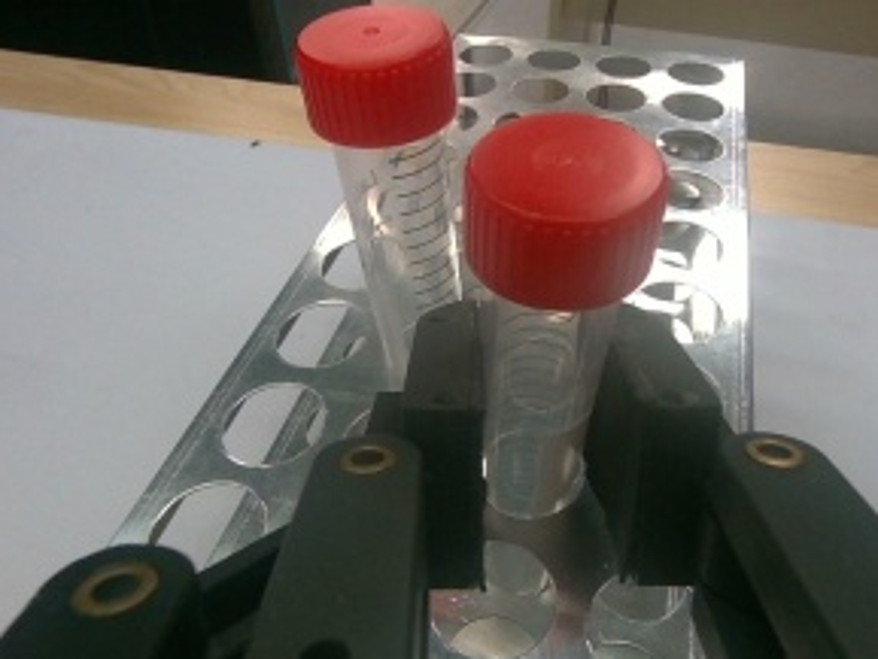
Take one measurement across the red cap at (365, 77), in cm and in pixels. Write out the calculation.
Actual size ≈ 2.0 cm
Endpoints: (300, 83), (452, 70)
Size in pixels = √((452 − 300)² + (83 − 70)²) = 153 px
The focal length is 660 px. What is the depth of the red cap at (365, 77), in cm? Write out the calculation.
Depth = focal length × actual size / size in pixels = 660 × 2.0 / 153 = 8.6 cm
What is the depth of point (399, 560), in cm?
5.8
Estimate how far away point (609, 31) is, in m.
1.31
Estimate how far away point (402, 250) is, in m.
0.09
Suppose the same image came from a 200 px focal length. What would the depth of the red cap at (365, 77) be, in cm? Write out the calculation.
Depth = focal length × actual size / size in pixels = 200 × 2.0 / 153 = 2.6 cm
